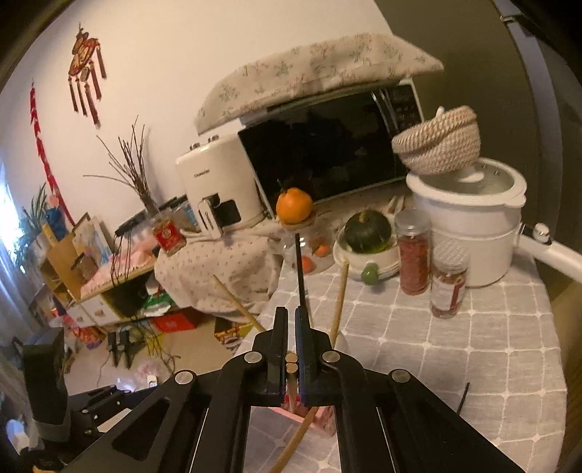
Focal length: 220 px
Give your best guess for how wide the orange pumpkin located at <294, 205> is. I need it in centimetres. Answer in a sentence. The span of the orange pumpkin located at <294, 205> from edge to edge is 7.3 centimetres.
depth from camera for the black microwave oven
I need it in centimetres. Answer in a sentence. The black microwave oven has a depth from the camera of 46.5 centimetres.
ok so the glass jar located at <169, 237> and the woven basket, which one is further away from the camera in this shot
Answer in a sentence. Given the glass jar located at <169, 237> and the woven basket, the farther one from the lens is the glass jar.
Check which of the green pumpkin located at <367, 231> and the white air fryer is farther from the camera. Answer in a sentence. Between the green pumpkin located at <367, 231> and the white air fryer, the greater distance from the camera belongs to the white air fryer.
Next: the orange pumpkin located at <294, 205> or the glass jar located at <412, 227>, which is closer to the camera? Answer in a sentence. Between the orange pumpkin located at <294, 205> and the glass jar located at <412, 227>, the one closer to the camera is the glass jar.
